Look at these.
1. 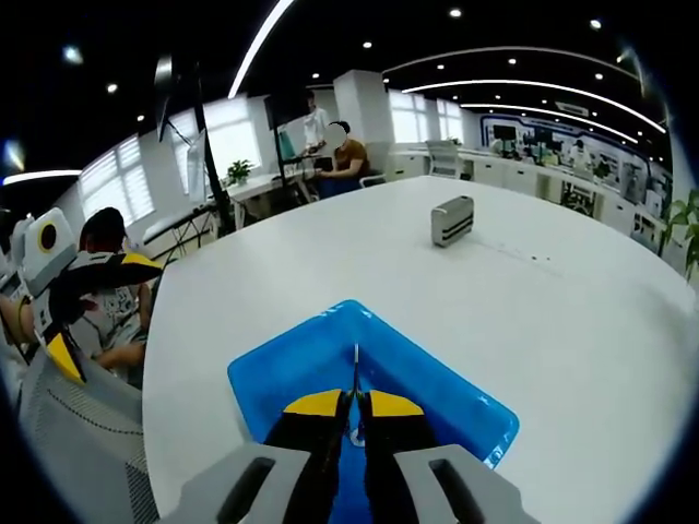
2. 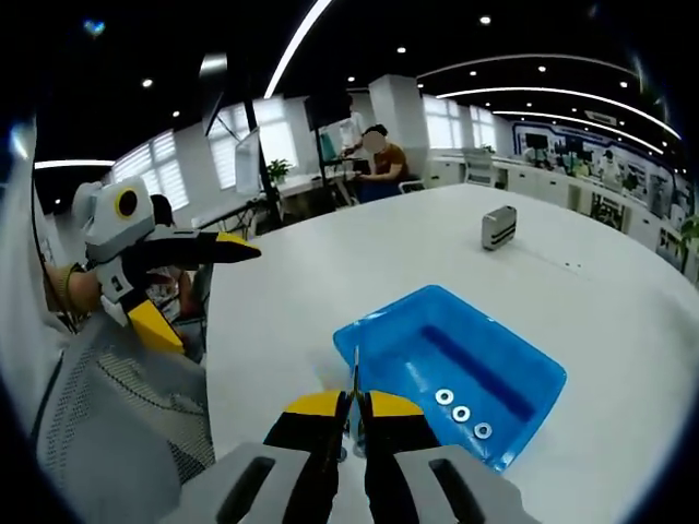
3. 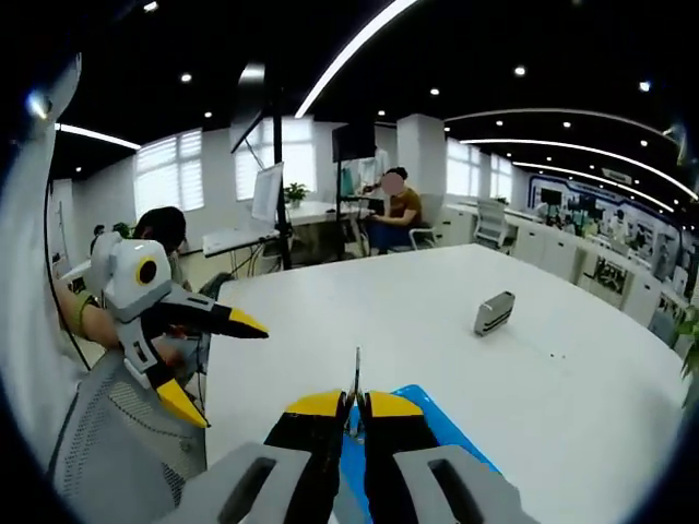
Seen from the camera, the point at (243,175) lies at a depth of 355.0cm.
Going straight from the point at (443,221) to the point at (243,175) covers 354.1cm.
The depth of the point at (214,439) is 20.2cm.
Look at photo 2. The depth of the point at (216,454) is 13.8cm.
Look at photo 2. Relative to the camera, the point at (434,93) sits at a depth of 378.7cm.
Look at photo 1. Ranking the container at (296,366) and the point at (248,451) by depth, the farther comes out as the container at (296,366).
